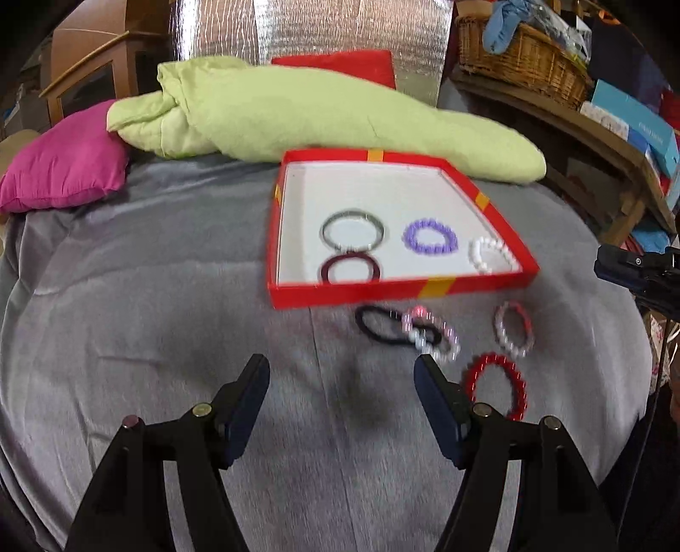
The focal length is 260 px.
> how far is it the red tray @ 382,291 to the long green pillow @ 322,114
about 29 centimeters
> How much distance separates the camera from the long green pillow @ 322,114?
about 32 centimeters
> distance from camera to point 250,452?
about 13 centimeters
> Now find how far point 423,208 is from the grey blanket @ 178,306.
about 30 centimeters
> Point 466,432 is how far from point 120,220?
about 50 centimeters
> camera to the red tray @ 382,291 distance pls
about 21 centimeters
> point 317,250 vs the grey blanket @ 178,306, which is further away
point 317,250
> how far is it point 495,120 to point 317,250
about 115 centimeters
